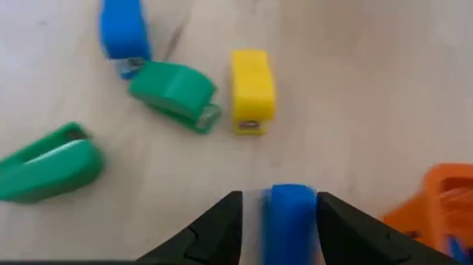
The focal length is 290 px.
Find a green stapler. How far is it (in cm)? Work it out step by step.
Location: (58, 164)
Edge pixels: (28, 146), (54, 194)
Size in the image = √((54 - 28)² + (194 - 146)²) = 55 px
Real size ≈ 2.1 cm
Depth = focal length × real size / size in the image = 290 × 2.1 / 55 = 11.1 cm
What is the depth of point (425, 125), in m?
0.151
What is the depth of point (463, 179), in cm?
9.1
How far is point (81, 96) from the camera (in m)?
0.134
